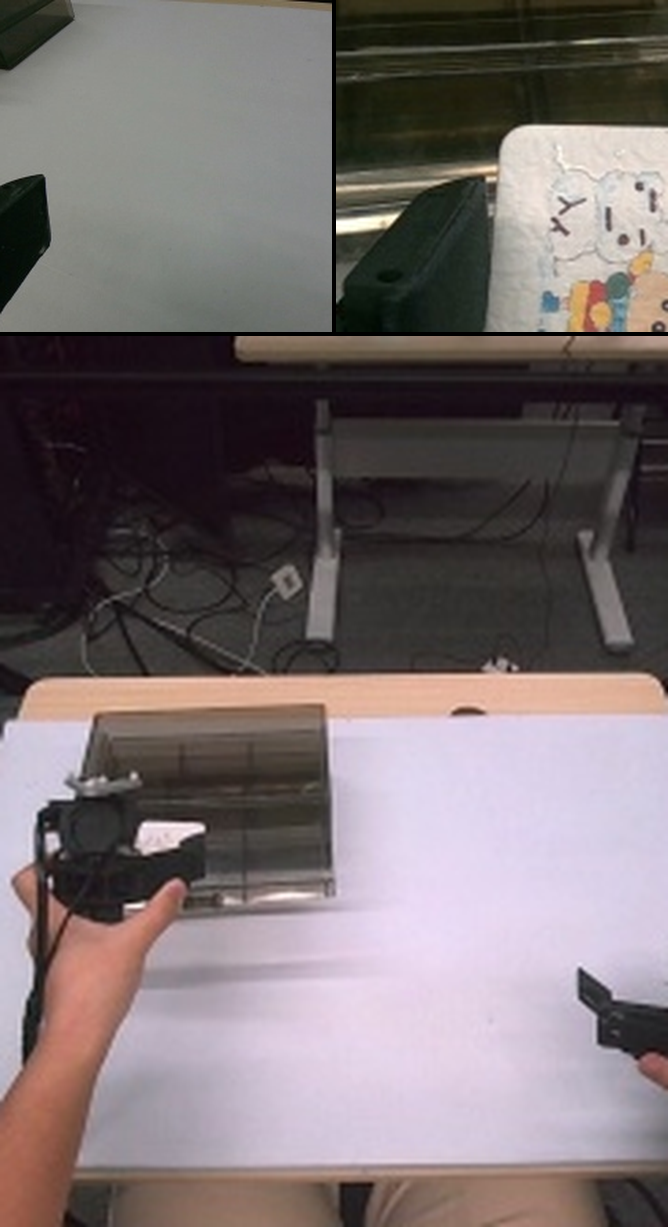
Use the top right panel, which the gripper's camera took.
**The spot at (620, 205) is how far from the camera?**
10.0 cm

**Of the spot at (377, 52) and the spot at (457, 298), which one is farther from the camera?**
The spot at (377, 52)

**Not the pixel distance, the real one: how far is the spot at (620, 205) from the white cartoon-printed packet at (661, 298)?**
1.7 cm

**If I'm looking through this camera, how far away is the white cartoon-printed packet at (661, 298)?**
9.3 cm

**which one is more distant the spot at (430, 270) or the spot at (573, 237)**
The spot at (573, 237)

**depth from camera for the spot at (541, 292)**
9.6 cm

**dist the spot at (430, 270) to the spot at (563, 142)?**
4.0 cm

